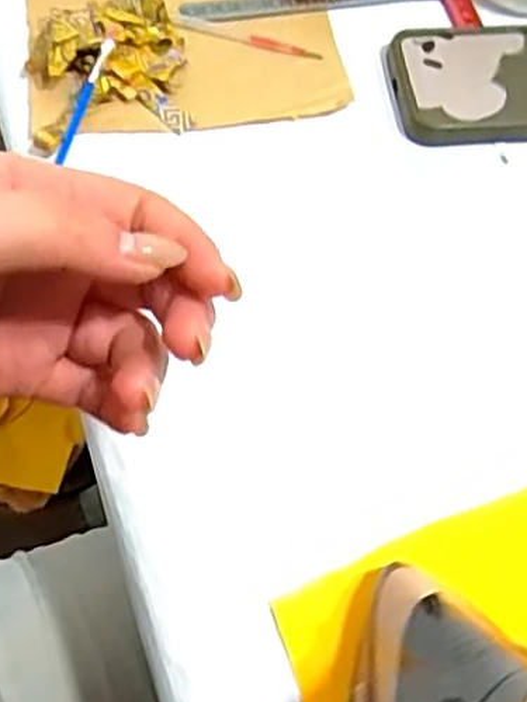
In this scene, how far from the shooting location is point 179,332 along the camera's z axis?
0.237 meters

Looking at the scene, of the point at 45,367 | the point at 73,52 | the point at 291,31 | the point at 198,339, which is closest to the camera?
the point at 198,339

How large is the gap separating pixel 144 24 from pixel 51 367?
25.1 cm

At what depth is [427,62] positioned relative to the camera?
44.2 cm

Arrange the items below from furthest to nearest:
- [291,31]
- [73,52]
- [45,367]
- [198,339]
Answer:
[291,31] > [73,52] > [45,367] > [198,339]

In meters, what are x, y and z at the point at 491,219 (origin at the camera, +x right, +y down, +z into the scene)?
(0.121, -0.070, 0.429)

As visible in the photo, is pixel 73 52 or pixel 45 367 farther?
pixel 73 52

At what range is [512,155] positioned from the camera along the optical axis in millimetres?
424

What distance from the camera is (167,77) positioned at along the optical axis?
1.414 feet

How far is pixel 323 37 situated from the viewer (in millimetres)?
456

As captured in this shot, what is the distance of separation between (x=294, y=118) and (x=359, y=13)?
9.5 cm

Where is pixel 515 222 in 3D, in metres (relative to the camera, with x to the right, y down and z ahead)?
(0.134, -0.068, 0.430)

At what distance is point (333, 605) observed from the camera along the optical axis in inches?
12.35

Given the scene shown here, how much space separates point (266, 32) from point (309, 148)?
0.084 meters

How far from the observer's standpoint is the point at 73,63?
0.426 metres

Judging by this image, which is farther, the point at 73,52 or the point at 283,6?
the point at 283,6

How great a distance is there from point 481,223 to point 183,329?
24.6cm

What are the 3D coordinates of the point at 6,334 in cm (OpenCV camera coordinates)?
(-8.3, -0.5, 27.0)

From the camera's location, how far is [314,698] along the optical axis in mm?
297

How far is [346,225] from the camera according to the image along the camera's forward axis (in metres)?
0.438

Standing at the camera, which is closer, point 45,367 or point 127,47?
point 45,367

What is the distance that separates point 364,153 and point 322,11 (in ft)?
0.334

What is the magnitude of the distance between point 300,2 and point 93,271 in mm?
307
